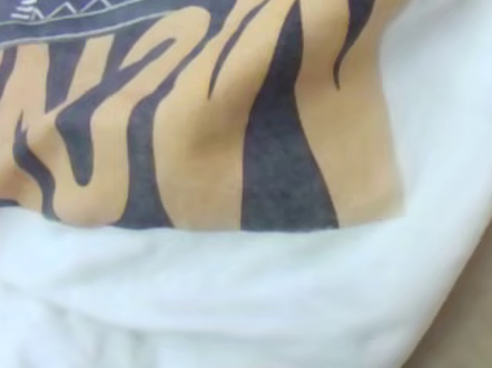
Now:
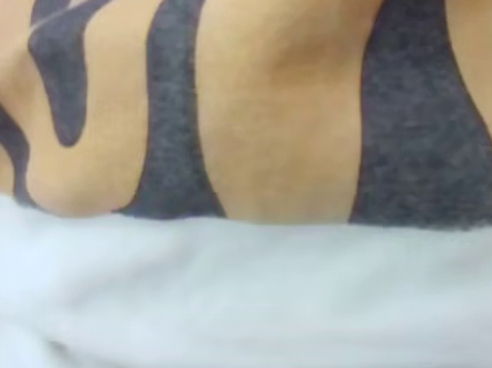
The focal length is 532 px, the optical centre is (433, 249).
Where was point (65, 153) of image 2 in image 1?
[80, 189]
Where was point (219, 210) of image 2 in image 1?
[170, 224]
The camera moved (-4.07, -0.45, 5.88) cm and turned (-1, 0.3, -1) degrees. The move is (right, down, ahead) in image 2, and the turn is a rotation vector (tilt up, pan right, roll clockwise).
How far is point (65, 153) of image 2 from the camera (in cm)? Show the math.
In image 1: (80, 189)
Lens distortion: too large to triangulate
Depth by eye ≈ 10.1 cm
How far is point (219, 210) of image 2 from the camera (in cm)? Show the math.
In image 1: (170, 224)
Lens distortion: too large to triangulate
Depth by eye ≈ 9.8 cm
